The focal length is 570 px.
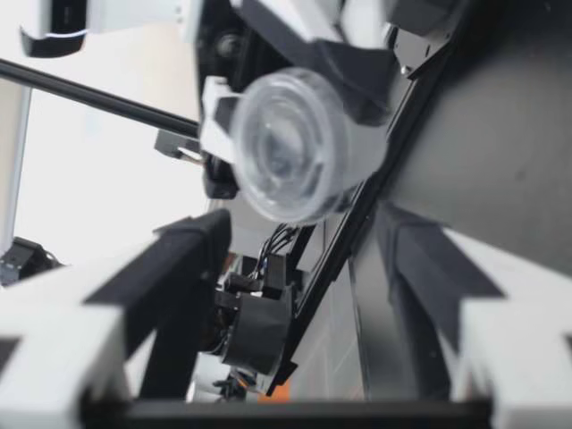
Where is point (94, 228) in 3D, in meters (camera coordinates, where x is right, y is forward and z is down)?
(-1.361, 4.103, 0.040)

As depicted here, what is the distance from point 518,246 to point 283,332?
44.2 cm

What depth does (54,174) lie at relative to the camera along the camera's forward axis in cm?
395.4

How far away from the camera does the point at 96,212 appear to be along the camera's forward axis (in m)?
4.045

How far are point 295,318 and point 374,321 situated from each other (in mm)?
237

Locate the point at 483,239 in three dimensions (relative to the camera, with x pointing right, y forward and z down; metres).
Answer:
(0.137, 0.391, 0.012)

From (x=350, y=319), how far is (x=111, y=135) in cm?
345.6

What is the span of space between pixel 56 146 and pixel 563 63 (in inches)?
154.05

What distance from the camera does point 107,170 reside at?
3.892 metres

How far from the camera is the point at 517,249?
349 mm

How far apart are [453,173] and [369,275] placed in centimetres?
16.3

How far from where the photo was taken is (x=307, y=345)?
28.95 inches

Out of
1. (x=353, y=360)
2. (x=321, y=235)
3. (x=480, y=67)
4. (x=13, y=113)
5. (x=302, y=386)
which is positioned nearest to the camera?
(x=480, y=67)

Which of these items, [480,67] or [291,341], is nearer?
[480,67]

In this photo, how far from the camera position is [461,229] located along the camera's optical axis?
426mm

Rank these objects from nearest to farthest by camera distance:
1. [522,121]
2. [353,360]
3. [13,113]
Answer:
[522,121] → [353,360] → [13,113]

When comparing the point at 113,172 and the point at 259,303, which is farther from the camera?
the point at 113,172

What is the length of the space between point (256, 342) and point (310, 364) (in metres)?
0.079

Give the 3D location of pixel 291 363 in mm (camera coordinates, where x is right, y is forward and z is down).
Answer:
(12, 774, 191)

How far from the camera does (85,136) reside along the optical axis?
3.793 meters

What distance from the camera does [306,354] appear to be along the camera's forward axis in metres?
0.728

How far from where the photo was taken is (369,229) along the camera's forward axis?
635mm
